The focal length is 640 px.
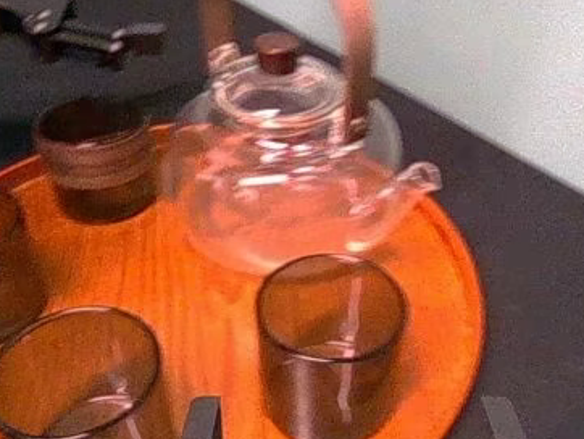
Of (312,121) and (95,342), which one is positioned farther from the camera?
(312,121)

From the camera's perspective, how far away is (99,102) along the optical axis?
0.435 m

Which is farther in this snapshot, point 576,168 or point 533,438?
point 576,168

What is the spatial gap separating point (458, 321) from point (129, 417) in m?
0.186

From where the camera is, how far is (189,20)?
2.386 feet

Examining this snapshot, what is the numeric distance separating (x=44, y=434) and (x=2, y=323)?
70 mm

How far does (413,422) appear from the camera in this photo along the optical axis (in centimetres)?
29.0

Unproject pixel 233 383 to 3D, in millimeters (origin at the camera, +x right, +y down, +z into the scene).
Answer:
(-29, 80, 313)

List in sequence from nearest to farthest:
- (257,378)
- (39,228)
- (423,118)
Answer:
(257,378) → (39,228) → (423,118)

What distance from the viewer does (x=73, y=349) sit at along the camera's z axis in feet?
0.912

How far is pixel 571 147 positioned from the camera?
1.477ft

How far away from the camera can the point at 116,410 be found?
298 mm

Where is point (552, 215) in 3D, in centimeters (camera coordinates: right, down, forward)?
(17.7, -0.3, 42.1)

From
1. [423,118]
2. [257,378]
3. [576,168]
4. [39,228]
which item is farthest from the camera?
[423,118]

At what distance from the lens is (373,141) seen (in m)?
0.349

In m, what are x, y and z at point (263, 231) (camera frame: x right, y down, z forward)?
(-0.015, 0.007, 0.347)

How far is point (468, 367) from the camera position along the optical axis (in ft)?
1.014

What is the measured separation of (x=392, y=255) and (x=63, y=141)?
0.227m

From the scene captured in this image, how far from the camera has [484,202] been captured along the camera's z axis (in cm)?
43.5

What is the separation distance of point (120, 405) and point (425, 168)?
183 millimetres

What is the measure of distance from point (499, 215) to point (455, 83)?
0.156 meters

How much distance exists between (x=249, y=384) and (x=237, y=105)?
0.487ft

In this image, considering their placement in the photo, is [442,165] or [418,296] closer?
[418,296]
